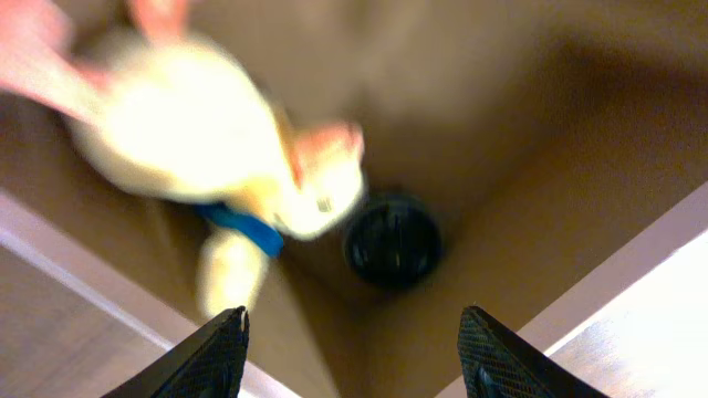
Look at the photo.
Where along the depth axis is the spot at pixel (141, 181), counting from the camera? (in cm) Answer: 12.8 centimetres.
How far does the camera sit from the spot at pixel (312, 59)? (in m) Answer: 0.180 metres.
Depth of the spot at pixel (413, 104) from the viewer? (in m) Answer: 0.187 metres.
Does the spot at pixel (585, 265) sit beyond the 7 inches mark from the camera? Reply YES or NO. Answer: NO.
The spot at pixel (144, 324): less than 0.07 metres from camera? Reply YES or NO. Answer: NO.
